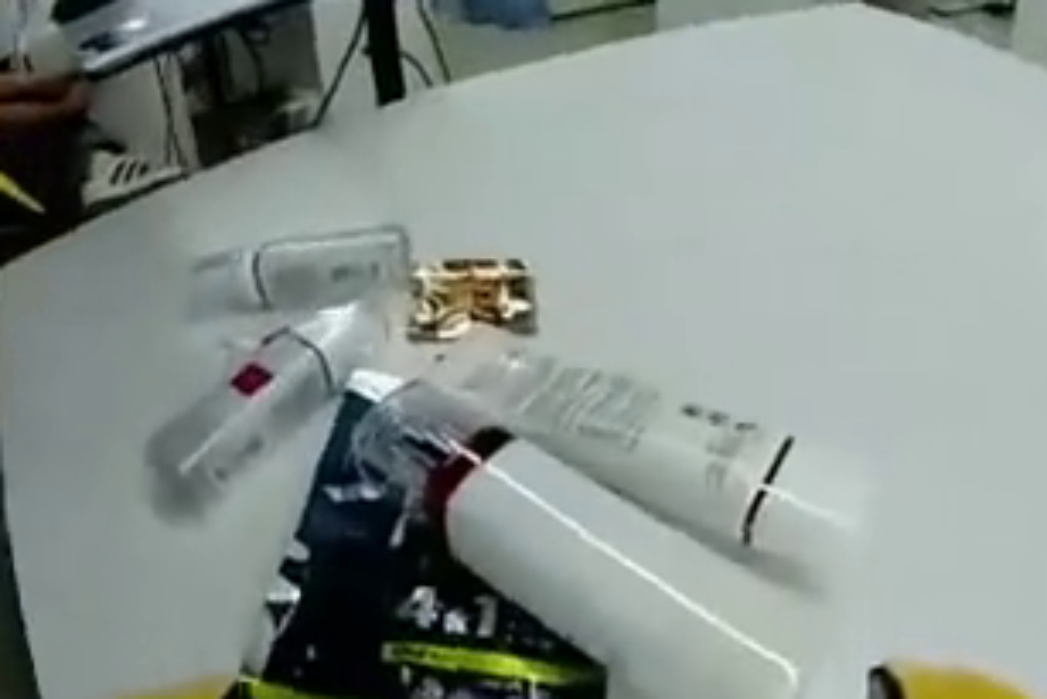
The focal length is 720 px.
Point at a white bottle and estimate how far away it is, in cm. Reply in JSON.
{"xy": [659, 608], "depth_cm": 19.1}
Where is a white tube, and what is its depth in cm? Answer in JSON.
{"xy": [745, 485], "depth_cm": 23.1}
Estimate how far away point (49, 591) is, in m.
0.225
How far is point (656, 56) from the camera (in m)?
0.684
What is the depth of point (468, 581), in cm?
23.3
